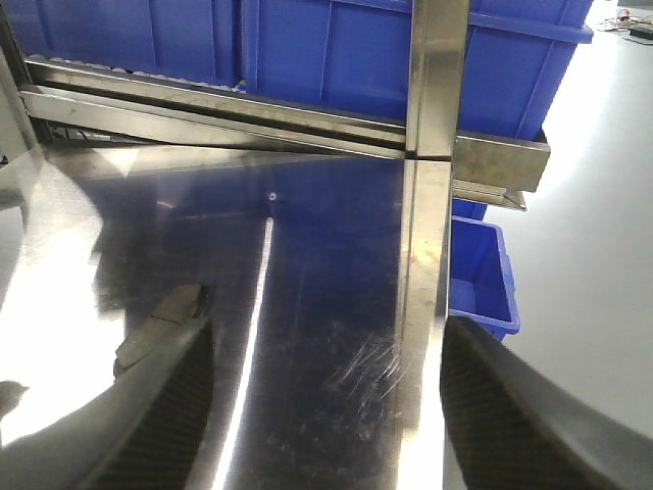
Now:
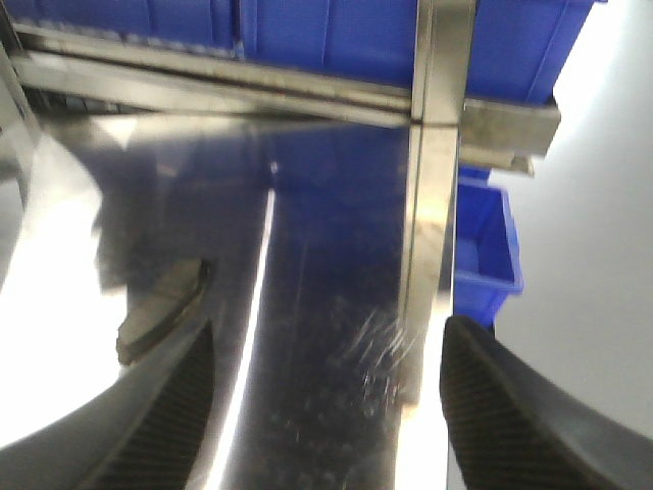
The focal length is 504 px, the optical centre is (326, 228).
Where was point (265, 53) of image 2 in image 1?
[266, 88]
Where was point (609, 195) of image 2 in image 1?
[603, 231]
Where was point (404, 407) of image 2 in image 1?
[399, 431]
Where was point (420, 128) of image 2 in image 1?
[415, 160]
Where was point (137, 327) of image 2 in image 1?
[135, 349]
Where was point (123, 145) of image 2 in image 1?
[125, 175]
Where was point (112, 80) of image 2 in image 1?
[117, 113]
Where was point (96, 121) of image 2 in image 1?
[99, 152]
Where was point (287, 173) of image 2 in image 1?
[285, 203]
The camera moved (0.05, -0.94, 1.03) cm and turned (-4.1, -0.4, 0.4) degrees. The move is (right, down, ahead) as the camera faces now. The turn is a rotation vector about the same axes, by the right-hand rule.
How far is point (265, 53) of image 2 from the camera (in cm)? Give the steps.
Same point in image 1: (266, 88)
Lens distortion: small
With the camera's turn undone = (266, 88) rotated by (4.1, 0.4, -0.4) degrees = (267, 49)
Parallax in y = 49 - 53 = -4 px, too small to triangulate
Depth ≈ 75.2 cm
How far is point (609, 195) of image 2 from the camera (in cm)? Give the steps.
Same point in image 1: (603, 231)
Lens distortion: small
With the camera's turn undone = (603, 231) rotated by (4.1, 0.4, -0.4) degrees = (608, 193)
Parallax in y = 193 - 195 = -2 px, too small to triangulate
Depth ≈ 171.1 cm
